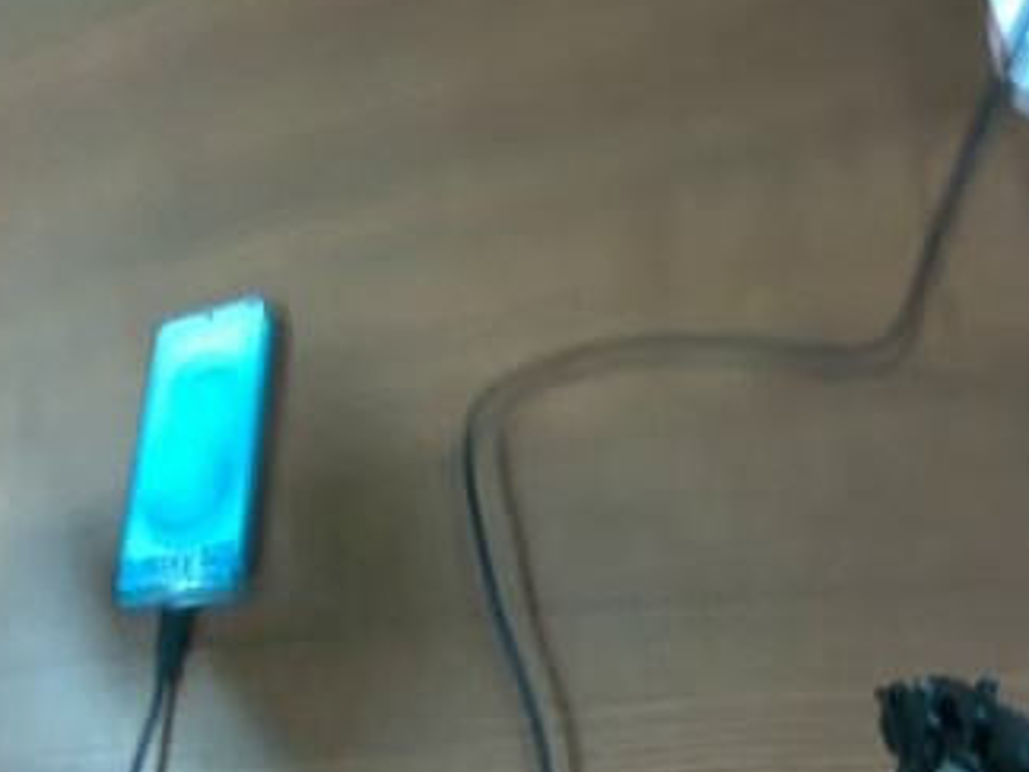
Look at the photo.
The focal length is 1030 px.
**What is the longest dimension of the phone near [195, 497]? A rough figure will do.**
15 cm or so.

